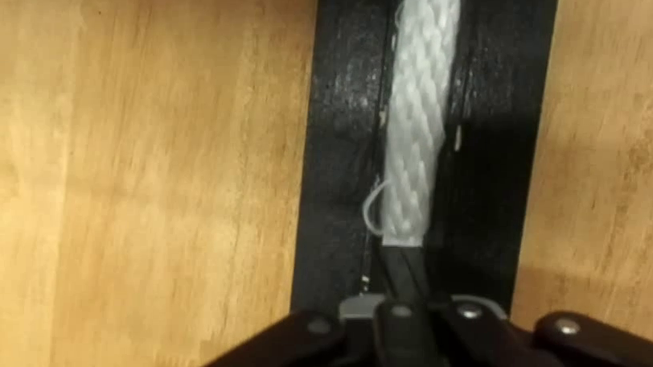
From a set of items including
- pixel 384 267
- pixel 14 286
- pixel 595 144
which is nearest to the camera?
pixel 384 267

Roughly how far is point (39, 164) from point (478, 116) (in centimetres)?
20.1

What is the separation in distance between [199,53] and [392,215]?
4.79 inches

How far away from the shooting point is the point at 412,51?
17.3 centimetres

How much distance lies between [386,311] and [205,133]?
15.0 cm

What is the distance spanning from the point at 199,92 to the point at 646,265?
7.37 inches

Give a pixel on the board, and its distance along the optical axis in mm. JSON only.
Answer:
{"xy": [342, 134], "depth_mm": 182}

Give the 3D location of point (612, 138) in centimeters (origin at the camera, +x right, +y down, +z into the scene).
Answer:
(10.4, -1.6, 22.2)

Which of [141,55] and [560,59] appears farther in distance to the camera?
[141,55]

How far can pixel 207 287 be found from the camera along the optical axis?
0.844 ft

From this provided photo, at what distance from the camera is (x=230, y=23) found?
247 millimetres

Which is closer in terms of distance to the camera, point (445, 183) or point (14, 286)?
point (445, 183)

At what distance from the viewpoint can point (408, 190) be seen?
17.6cm

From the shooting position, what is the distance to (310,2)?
0.24m

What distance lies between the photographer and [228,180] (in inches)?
9.92

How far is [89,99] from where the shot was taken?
0.26m

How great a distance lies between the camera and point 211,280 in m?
0.26

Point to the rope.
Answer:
(425, 77)

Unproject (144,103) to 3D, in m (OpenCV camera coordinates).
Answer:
(-0.080, -0.035, 0.257)
